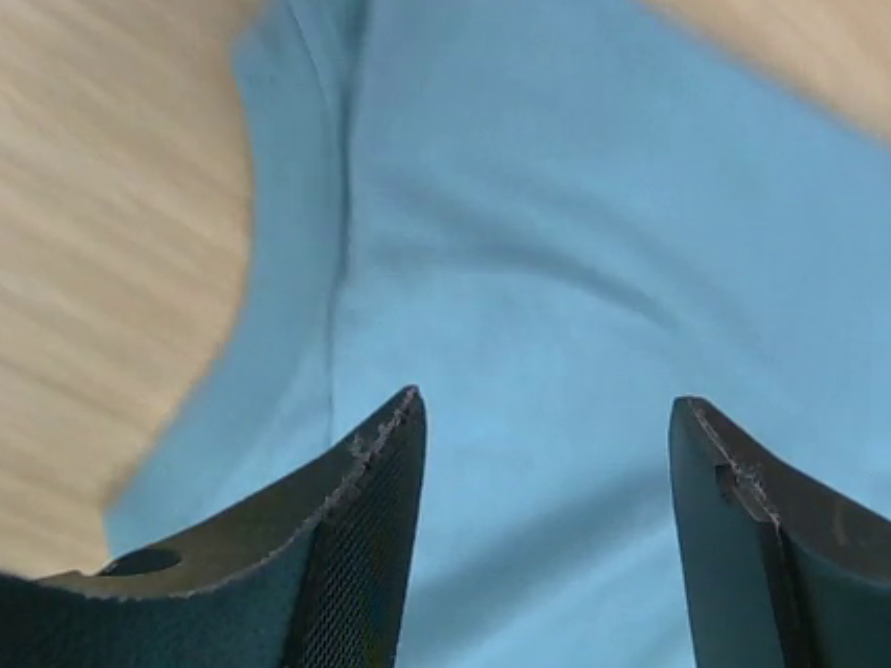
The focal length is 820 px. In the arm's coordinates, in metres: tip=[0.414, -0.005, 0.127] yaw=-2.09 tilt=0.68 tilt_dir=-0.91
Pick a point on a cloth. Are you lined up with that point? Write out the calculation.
Cloth: pixel (539, 209)
Where the gripper would land if lowered vertically: (454, 287)
Gap right in the image ≈ 0.026 m
Gap up in the image ≈ 0.023 m
Image right, in the arm's axes = (cos(yaw), sin(yaw)) = (cos(-2.09), sin(-2.09)) = (-0.496, -0.868)
Image up, in the arm's axes = (-sin(yaw), cos(yaw)) = (0.868, -0.496)
Move = gap right * image right + gap up * image up = 0.026 * (-0.496, -0.868) + 0.023 * (0.868, -0.496) = (0.007, -0.034) m
Target = tip + move = (0.414, -0.005) + (0.007, -0.034) = (0.421, -0.039) m
Distance to move = sqrt(0.007^2 + (-0.034)^2) = 0.035 m
Lined up (within 0.02 m)? 0.035 >= 0.02, so no
